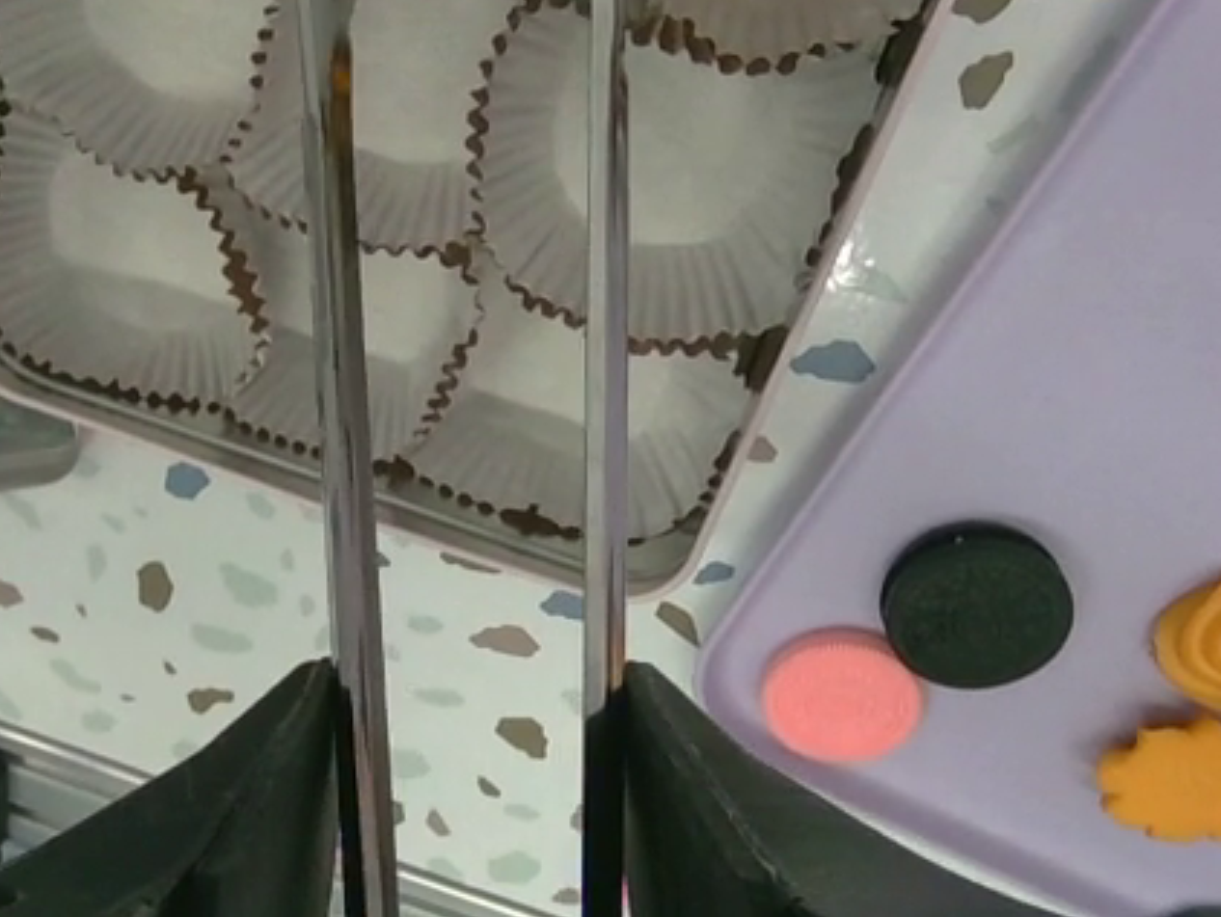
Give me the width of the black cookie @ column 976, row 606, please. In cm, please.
About 4.6 centimetres
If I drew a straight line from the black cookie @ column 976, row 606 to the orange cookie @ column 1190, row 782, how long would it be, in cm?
About 8.2 centimetres
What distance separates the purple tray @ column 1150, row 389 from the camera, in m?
About 0.261 metres
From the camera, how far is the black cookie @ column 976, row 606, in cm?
About 29.0 centimetres
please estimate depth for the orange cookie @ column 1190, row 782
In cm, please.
About 30.4 centimetres
